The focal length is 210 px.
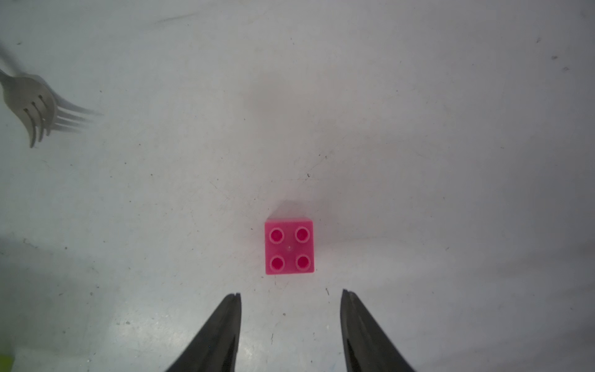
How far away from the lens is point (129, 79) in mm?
154

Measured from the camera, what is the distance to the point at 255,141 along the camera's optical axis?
15.8 centimetres

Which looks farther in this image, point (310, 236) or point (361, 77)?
point (361, 77)

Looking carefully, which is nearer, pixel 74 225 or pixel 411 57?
pixel 74 225

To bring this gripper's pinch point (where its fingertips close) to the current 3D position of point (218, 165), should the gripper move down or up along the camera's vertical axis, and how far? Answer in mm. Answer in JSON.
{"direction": "up", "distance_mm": 65}

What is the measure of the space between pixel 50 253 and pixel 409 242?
0.854 ft

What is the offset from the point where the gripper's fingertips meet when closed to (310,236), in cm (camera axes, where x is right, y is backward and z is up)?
(1.3, -4.0, 2.0)

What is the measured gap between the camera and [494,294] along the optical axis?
162mm

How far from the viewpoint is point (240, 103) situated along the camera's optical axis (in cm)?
15.8

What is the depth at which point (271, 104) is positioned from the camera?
160mm

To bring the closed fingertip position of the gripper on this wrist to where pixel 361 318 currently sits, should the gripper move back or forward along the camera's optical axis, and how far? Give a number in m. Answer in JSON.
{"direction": "back", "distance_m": 0.021}

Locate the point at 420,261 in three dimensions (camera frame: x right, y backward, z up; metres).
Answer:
(0.101, -0.160, -0.054)

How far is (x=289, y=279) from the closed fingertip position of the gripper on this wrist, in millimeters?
60

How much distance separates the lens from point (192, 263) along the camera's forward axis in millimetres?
150

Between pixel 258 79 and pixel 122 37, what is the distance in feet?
0.343

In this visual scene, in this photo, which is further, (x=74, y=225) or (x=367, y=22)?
(x=367, y=22)

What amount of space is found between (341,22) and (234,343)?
0.687ft

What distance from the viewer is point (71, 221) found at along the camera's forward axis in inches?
5.78

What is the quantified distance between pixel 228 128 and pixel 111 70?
9.5cm

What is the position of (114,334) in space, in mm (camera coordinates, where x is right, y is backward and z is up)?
(-122, -145, -97)

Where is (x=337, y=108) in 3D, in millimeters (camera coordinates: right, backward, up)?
(37, -163, 56)

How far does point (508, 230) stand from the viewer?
0.545 ft

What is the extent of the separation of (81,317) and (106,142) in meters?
0.116

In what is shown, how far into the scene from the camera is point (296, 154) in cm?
15.9

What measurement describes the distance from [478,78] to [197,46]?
227 mm
